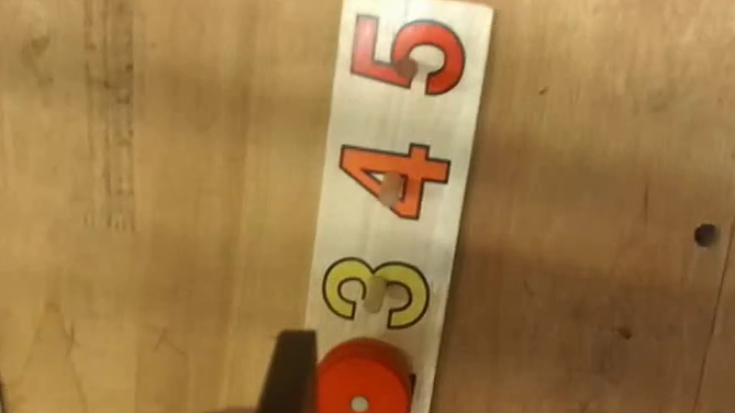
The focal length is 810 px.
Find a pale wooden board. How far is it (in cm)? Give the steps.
Position in the image: (387, 116)
Endpoints: (316, 231), (453, 250)
Apparent size = sqrt((453 - 316)^2 + (250 - 231)^2) = 138 px
Physical size: about 5.2 cm
Depth = focal length * physical size / apparent size = 810 * 5.2 / 138 = 30.5 cm
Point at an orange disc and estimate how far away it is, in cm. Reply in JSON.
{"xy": [363, 369], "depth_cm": 29.6}
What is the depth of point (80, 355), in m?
0.338
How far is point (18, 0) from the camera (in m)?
0.306
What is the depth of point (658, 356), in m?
0.319
